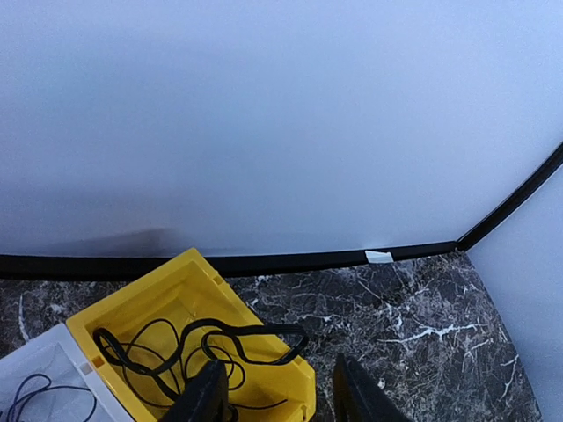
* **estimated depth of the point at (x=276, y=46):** 175 mm
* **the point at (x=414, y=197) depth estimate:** 405 mm
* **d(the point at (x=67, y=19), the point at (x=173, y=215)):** 192 mm
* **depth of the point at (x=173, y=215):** 272 mm
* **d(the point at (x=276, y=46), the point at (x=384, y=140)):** 158 mm
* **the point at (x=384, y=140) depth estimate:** 284 mm
